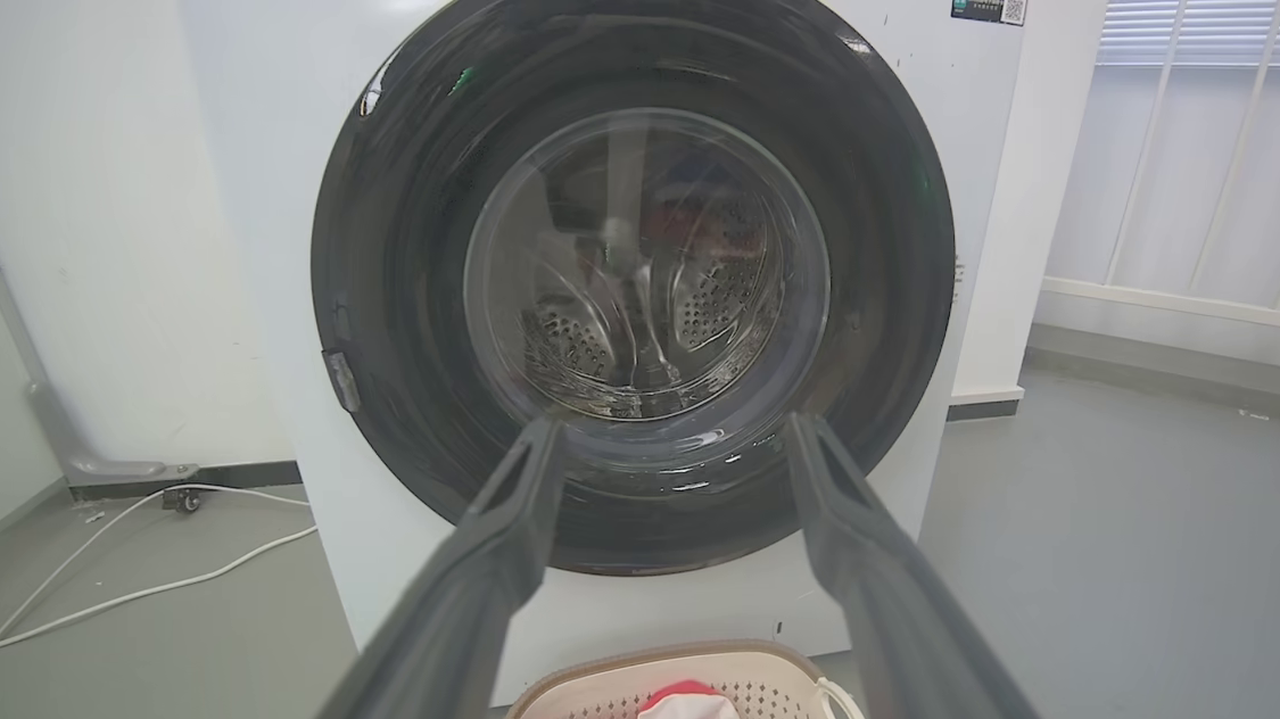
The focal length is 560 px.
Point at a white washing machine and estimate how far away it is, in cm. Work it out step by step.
Pixel: (586, 203)
Opposite edges: (269, 351), (958, 351)
Apparent size = 958 − 269 = 689 px
Physical size ≈ 59.3 cm
Depth = focal length × physical size / apparent size = 560 × 59.3 / 689 = 48.2 cm
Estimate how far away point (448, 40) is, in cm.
33.7
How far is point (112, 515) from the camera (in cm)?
96.7
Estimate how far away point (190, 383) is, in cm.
94.8
